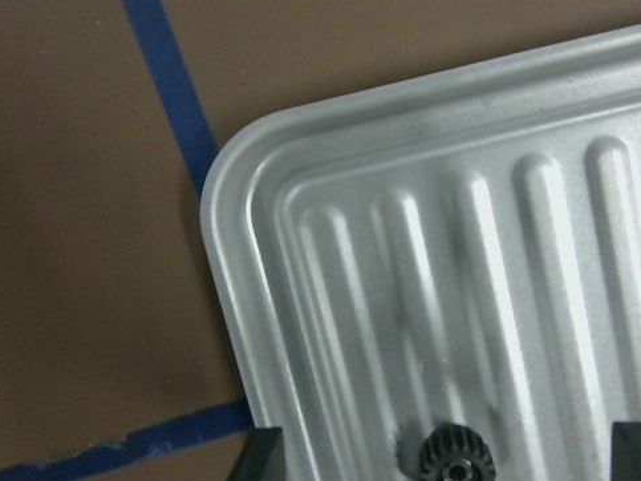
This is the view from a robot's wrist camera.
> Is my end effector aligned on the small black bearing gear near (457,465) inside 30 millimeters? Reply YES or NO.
YES
